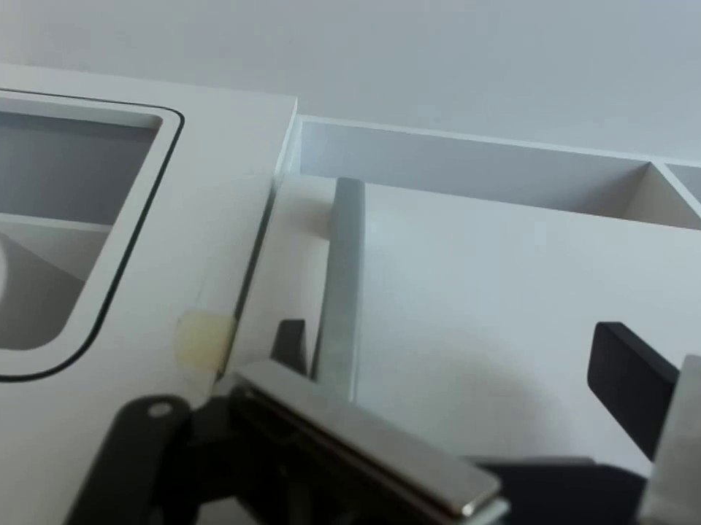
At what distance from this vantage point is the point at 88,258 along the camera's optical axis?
24.0 cm

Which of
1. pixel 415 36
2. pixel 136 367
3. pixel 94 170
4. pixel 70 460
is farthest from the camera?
pixel 415 36

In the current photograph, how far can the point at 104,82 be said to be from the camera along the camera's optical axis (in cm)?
34.1

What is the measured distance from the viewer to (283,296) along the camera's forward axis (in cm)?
20.1

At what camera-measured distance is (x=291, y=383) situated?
0.345 ft

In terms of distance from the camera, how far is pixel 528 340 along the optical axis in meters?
0.20

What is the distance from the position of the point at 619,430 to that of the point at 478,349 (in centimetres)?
5.1

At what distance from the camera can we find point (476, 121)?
1.382 feet

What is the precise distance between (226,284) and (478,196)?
23.1 cm

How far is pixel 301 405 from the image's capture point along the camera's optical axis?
0.10 meters

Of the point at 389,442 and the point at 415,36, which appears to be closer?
the point at 389,442

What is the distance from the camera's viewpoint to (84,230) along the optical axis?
0.25 m

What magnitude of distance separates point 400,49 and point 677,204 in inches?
8.41

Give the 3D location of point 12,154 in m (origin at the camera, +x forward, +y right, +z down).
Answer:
(0.315, -0.199, -0.063)

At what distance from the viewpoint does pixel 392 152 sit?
1.204 feet

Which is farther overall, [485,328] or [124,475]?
[485,328]

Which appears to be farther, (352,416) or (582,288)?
(582,288)

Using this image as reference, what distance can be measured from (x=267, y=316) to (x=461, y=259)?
9.1 centimetres

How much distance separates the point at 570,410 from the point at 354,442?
0.12 meters

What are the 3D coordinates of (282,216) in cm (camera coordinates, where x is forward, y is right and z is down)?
(24.4, -3.1, -2.1)

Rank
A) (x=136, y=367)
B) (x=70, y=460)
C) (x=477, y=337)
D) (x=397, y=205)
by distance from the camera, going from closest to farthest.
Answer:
(x=70, y=460), (x=136, y=367), (x=477, y=337), (x=397, y=205)

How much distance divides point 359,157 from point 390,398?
22.9cm

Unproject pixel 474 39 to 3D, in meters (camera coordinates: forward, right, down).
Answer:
(0.386, 0.089, -0.161)
